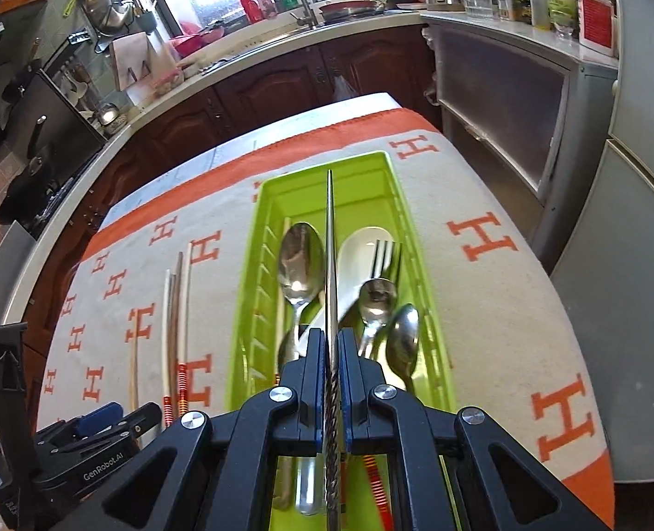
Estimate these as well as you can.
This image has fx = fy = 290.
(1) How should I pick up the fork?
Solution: Grasp it by the handle and lift it gently clear of the nearby spoons.
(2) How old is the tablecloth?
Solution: Can't tell from the photo.
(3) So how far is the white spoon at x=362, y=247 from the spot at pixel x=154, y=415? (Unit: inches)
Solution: 8.7 in
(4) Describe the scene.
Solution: A black gripper holds a slender metal utensil upright in a kitchen. Below it, a table with a patterned cloth holds a tray of cutlery, with some chopsticks lying to the left. A curved counter with dark wooden cabinets runs behind the table.
